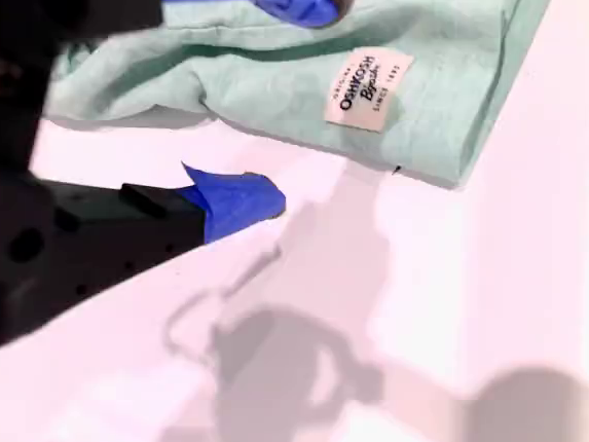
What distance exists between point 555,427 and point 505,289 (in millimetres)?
36

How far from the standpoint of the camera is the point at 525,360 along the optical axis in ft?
0.359

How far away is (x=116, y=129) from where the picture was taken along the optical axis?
210mm

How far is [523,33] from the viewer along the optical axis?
0.381 feet

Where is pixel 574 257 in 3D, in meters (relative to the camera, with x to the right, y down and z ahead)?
(0.068, 0.010, 0.106)

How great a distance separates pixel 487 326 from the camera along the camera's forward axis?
0.376 ft

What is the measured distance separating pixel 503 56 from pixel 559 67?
0.014m

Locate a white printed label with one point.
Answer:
(366, 89)

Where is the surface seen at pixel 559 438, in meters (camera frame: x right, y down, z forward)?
(0.062, 0.056, 0.104)

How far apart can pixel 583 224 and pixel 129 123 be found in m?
0.183

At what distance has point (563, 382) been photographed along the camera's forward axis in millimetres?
105

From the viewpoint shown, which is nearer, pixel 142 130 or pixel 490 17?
pixel 490 17

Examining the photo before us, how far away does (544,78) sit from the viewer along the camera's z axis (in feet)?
0.369

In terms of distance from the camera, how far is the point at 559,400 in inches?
4.13

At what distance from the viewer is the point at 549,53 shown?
112mm

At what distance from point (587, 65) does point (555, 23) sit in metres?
0.016
